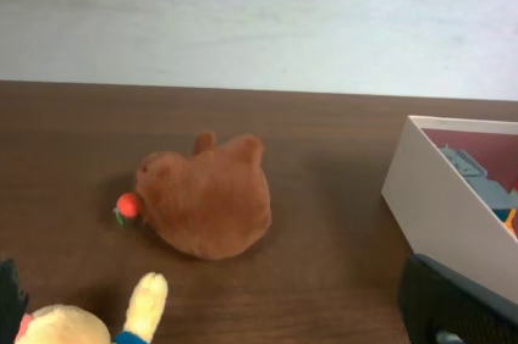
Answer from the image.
The real-world width of the brown plush toy at 202,201 is close to 11.0 centimeters.
The distance between the lens and the brown plush toy at 202,201 is 29.8 centimeters.
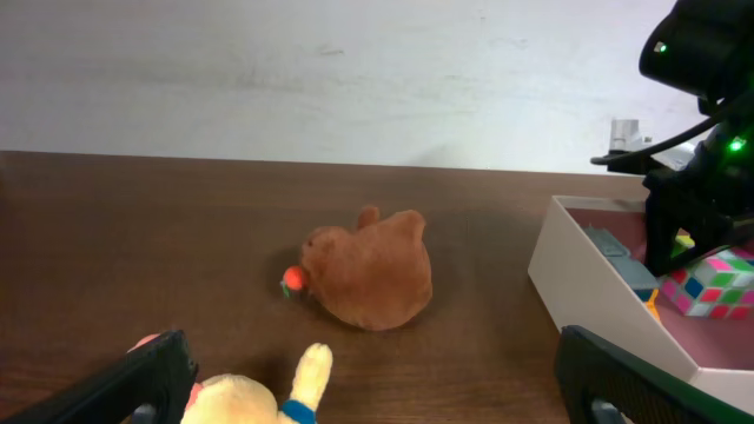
The distance between the lens and the brown plush toy at 365,272 is 29.7 centimeters.
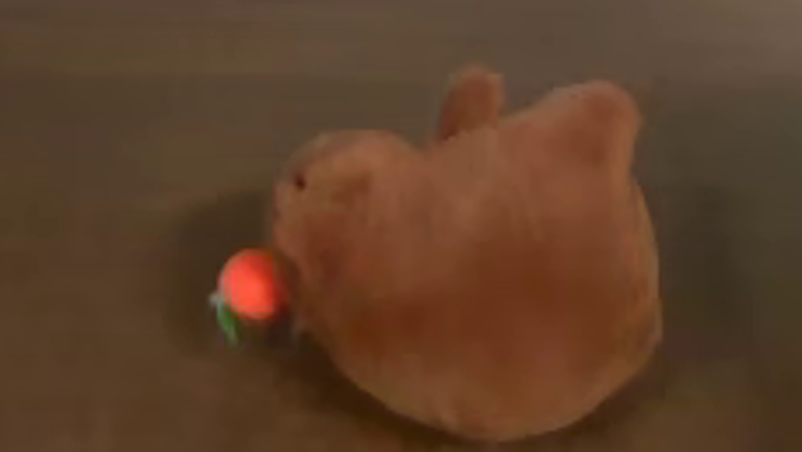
The distance between the lens and the brown plush toy at 471,268 is 29.7 centimeters.
